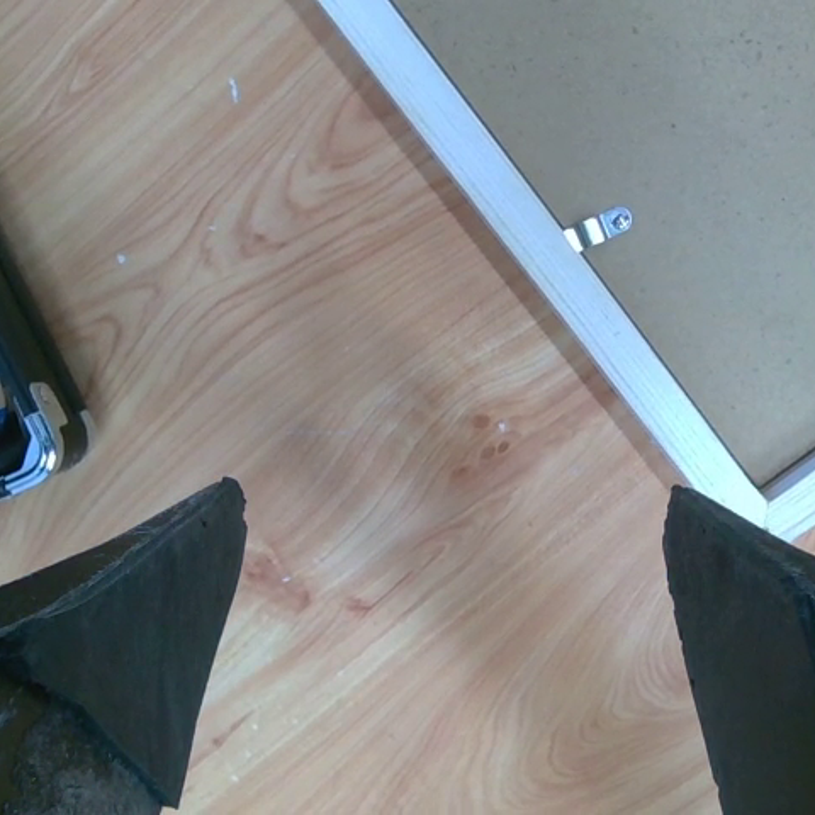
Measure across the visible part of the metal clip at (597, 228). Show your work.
True size: about 2.1 cm
Edge pixels: (569, 242), (631, 213)
Apparent size = sqrt((631 - 569)^2 + (242 - 213)^2) = 68 px
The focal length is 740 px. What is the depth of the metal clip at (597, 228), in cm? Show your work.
Depth = focal length * true size / apparent size = 740 * 2.1 / 68 = 22.9 cm
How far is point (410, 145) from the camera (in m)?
0.228
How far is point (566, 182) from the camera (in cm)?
22.8
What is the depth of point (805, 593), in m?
0.091
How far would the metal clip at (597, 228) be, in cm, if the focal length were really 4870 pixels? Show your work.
Depth = focal length * true size / apparent size = 4870 * 2.1 / 68 = 150.4 cm
